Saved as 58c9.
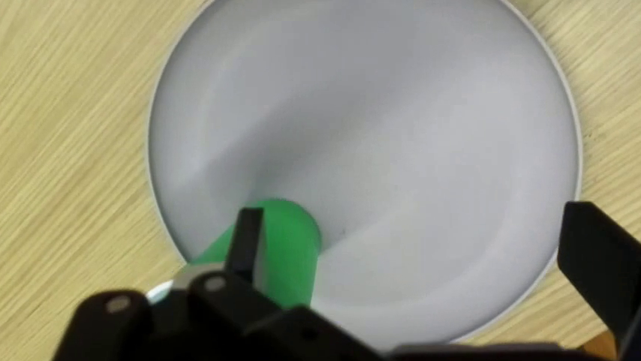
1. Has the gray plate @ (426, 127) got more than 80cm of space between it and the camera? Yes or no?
No
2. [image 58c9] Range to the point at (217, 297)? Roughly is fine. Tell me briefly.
The camera is 11cm from the point at (217, 297).
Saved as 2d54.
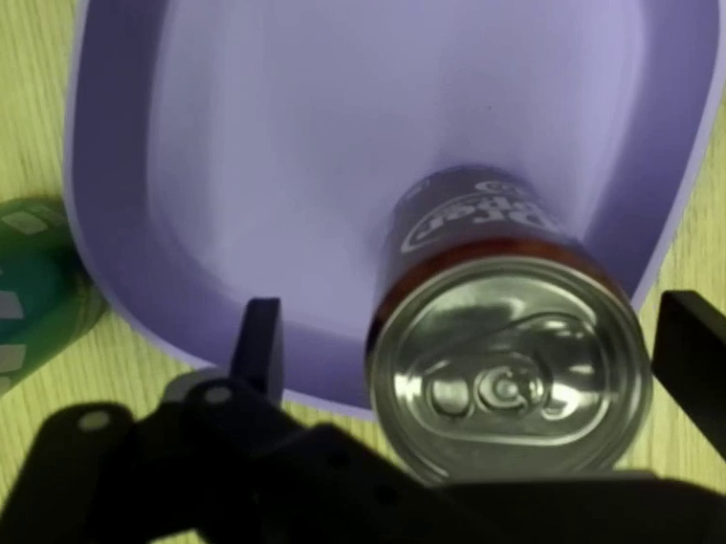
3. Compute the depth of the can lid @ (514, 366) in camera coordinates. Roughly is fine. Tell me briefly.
Somewhere near 15cm.
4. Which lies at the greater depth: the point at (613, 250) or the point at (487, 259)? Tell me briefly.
The point at (613, 250), I'd say.
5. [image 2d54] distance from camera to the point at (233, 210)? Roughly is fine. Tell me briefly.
25cm from the camera.
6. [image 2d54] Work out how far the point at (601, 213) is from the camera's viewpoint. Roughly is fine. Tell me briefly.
Estimated at 23cm.
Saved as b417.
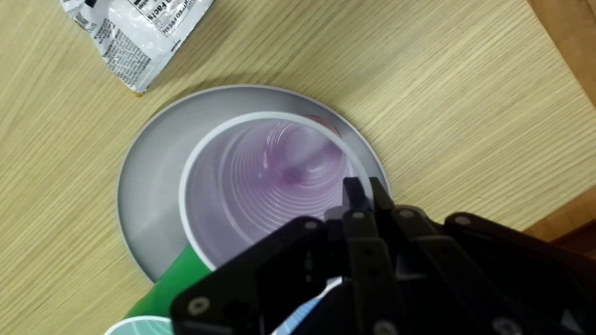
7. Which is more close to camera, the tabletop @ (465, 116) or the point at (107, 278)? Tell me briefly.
Looks like the tabletop @ (465, 116).
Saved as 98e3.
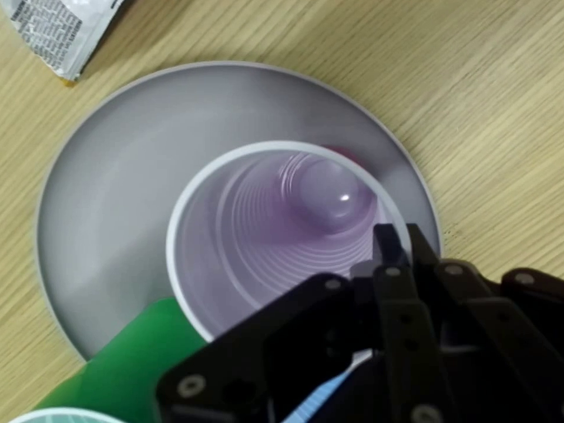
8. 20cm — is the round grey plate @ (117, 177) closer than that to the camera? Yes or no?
No
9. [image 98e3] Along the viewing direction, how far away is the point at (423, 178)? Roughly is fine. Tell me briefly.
It's roughly 26cm from the lens.
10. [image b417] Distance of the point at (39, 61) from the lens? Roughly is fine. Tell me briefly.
Somewhere near 30cm.
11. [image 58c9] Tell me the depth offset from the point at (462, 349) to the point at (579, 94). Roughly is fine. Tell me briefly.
Around 21cm deeper.
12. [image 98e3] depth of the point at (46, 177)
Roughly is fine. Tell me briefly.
Its depth is about 28cm.
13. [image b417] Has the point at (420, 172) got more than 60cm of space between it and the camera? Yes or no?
No
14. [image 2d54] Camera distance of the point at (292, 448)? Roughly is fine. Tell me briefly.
Looks like 9cm.
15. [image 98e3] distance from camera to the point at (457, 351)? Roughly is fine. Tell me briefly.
About 9cm from the camera.
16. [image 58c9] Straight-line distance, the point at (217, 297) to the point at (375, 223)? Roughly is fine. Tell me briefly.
I'd say 25cm.
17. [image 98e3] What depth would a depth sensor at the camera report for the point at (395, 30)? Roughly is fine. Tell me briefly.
Around 24cm.
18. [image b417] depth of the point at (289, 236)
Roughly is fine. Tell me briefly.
About 11cm from the camera.
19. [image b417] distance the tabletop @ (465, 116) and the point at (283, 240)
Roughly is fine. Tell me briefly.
Approximately 24cm.
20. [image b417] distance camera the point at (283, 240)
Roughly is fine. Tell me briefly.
Maybe 11cm.
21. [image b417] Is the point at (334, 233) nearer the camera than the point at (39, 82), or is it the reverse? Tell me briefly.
The closer one is the point at (334, 233).
